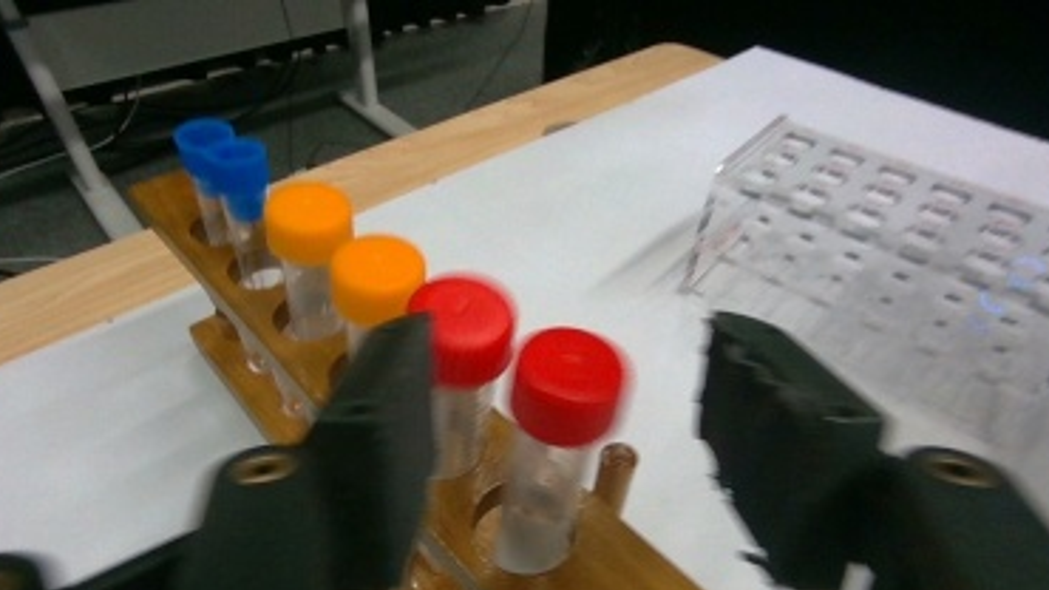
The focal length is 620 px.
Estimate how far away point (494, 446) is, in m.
0.151
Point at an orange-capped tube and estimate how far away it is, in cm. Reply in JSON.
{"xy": [378, 265], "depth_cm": 13.5}
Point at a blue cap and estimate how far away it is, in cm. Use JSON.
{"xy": [239, 177], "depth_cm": 17.2}
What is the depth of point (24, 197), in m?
1.478
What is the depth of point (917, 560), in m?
0.061
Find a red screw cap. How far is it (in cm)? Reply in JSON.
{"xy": [568, 373], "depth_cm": 10.3}
